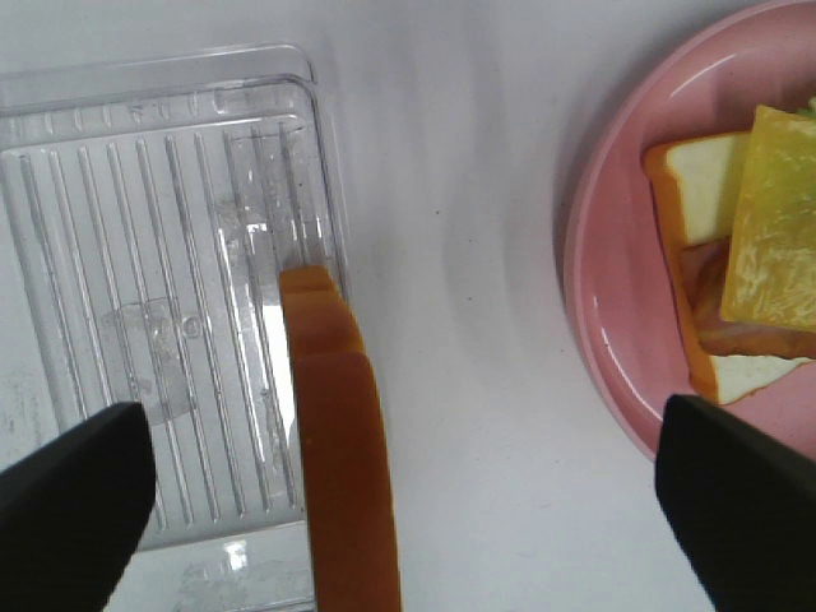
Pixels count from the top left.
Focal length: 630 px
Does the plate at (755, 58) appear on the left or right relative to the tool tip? right
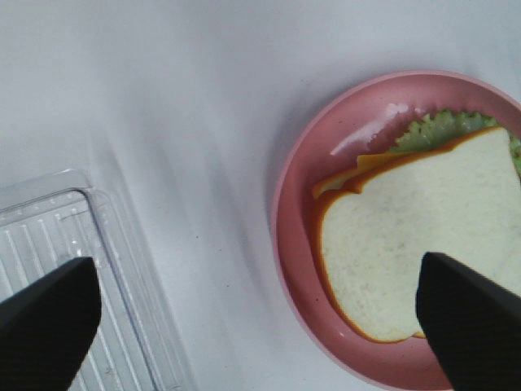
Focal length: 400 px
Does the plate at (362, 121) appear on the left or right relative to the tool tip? right
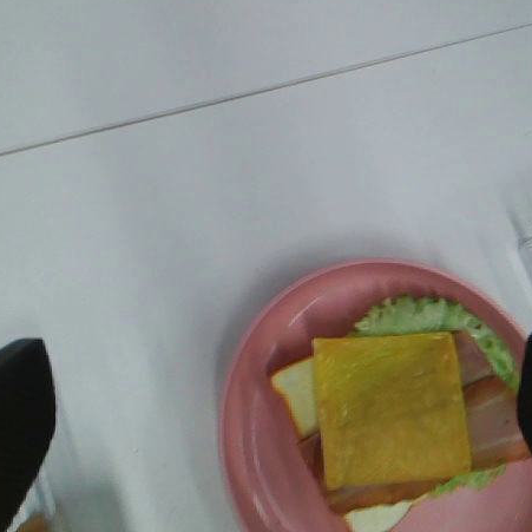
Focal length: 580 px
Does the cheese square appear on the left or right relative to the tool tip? right
